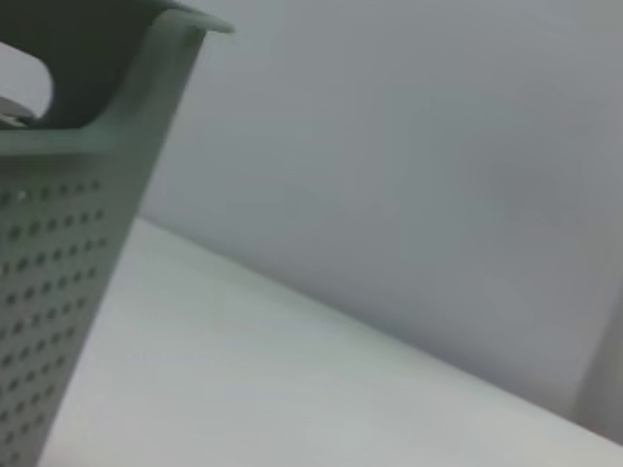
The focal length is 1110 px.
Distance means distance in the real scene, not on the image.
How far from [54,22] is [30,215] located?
0.14m

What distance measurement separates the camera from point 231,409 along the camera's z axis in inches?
22.91

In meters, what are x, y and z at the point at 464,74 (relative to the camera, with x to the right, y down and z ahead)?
(0.113, -0.119, 0.837)

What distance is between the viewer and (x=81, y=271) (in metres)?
0.33

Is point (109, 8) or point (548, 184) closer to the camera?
point (109, 8)

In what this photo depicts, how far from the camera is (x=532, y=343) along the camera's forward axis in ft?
2.83

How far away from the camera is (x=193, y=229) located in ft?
2.95

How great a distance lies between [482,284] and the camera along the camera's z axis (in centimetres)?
86.1

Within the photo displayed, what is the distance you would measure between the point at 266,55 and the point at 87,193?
574 millimetres

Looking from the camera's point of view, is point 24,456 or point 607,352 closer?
point 24,456

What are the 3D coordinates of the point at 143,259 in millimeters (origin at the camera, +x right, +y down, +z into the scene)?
(-119, 19, 789)

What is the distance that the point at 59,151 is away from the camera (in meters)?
0.26

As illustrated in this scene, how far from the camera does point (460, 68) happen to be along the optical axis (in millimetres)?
837

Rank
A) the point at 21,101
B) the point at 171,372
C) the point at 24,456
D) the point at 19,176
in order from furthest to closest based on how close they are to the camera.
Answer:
1. the point at 21,101
2. the point at 171,372
3. the point at 24,456
4. the point at 19,176

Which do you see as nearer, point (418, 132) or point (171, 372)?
point (171, 372)

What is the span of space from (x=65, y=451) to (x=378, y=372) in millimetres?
313

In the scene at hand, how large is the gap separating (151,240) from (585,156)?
12.81 inches

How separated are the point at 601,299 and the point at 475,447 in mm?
221

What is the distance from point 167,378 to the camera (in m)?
0.59

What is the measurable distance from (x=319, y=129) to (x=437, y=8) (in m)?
0.13

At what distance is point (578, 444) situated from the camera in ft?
2.50

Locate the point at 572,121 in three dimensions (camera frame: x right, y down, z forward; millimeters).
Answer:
(188, -82, 828)

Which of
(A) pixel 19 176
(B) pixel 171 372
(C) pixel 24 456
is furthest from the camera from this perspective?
(B) pixel 171 372
